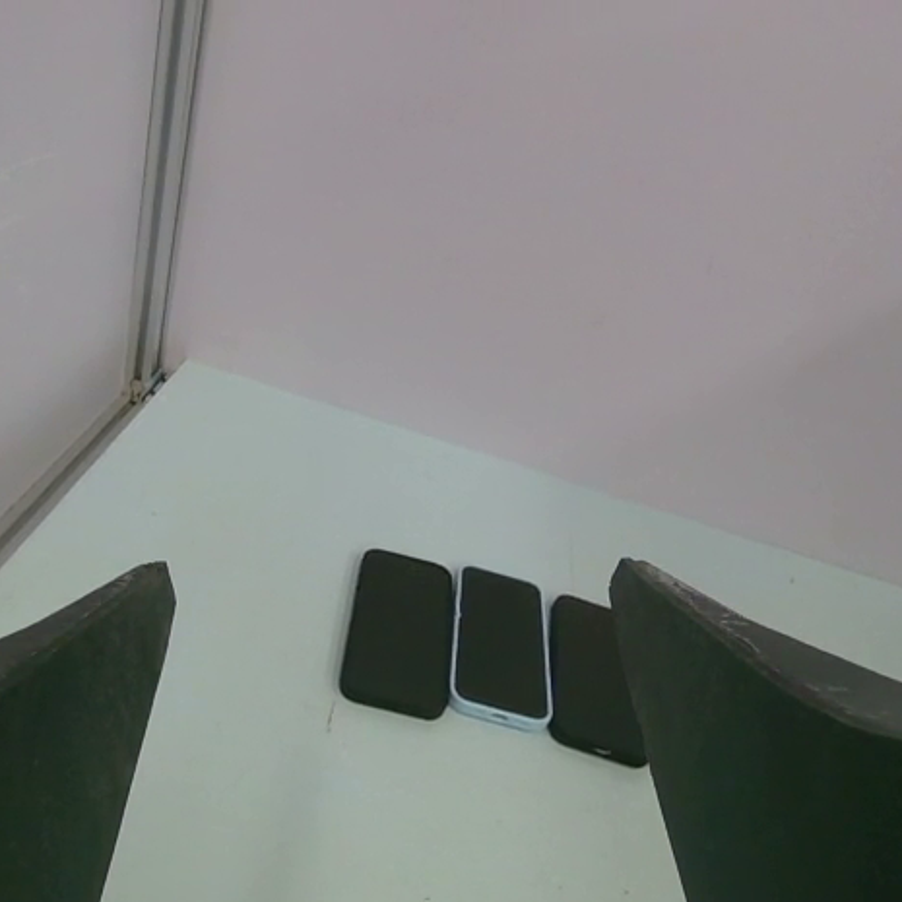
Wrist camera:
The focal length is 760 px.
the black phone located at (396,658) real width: 7.4 centimetres
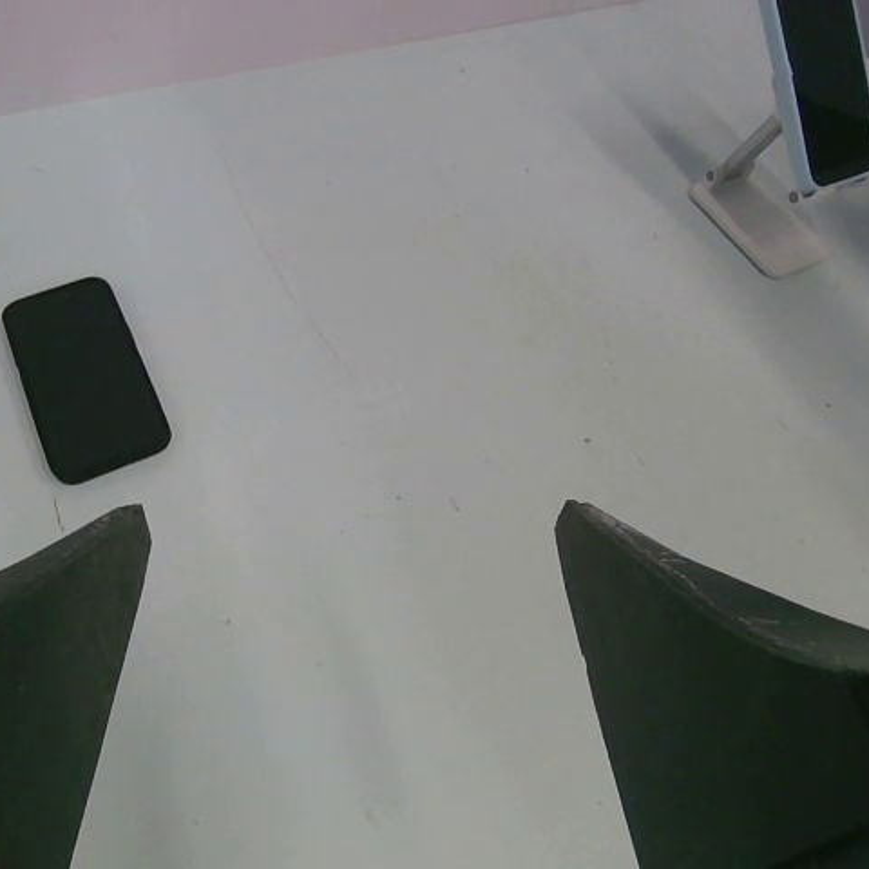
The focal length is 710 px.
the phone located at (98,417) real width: 7.4 centimetres
